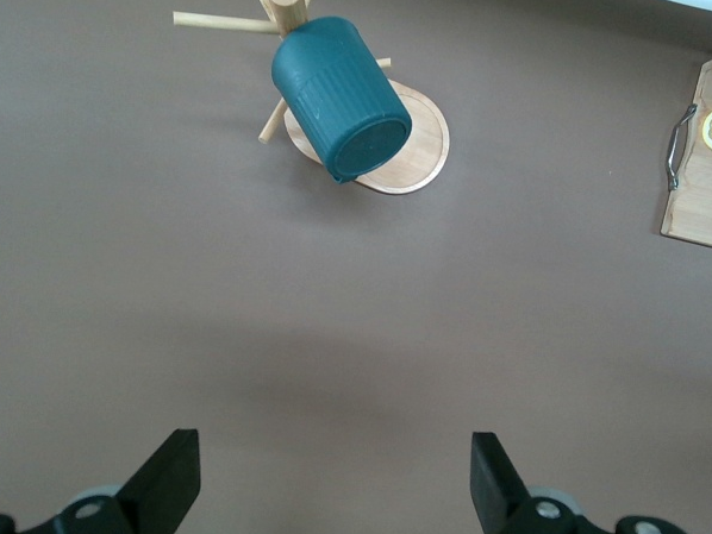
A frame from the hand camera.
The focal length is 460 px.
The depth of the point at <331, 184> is 604 millimetres.
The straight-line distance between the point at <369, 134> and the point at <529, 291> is 387 millimetres.
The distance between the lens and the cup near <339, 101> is 328 millimetres.
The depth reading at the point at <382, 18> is 589 millimetres.
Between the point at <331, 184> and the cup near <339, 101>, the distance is 277 millimetres.
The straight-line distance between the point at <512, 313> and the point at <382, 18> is 425 millimetres.
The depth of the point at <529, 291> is 623 millimetres.
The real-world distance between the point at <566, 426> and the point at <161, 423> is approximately 557 millimetres.
